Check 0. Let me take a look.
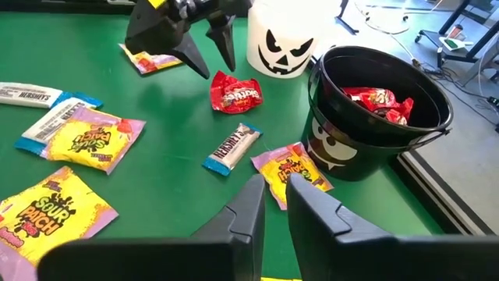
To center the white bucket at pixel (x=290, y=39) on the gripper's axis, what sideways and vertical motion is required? 43 mm right, then 66 mm up.
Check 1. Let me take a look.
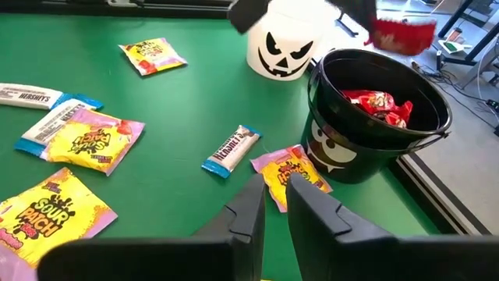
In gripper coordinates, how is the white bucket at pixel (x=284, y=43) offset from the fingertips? 35 mm right, then 60 mm up, then 320 mm forward.
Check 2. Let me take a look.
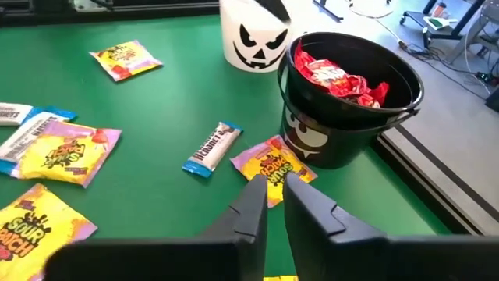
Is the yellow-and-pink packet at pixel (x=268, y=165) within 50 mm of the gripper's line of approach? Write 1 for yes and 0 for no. 0
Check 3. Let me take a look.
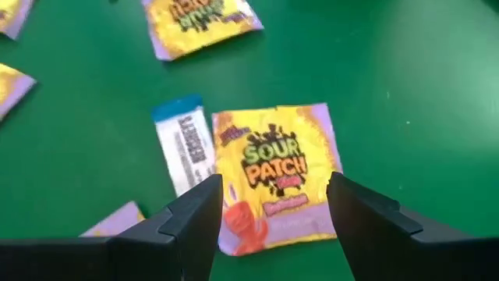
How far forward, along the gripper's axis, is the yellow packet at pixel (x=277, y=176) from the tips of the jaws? 30 mm.
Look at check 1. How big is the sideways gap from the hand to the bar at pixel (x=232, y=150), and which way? 38 mm left.
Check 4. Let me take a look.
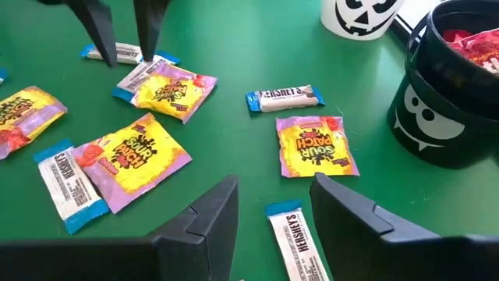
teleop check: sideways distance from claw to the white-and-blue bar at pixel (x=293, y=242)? 22 mm right.
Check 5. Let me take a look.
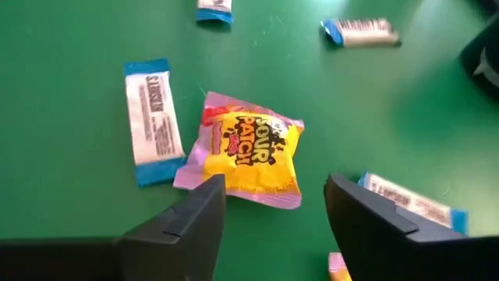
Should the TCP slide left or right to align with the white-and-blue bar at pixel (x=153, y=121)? Left.
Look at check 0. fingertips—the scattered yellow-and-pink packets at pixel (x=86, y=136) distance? 260 mm.
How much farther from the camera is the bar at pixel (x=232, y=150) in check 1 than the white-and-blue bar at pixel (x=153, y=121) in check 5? 144 mm.
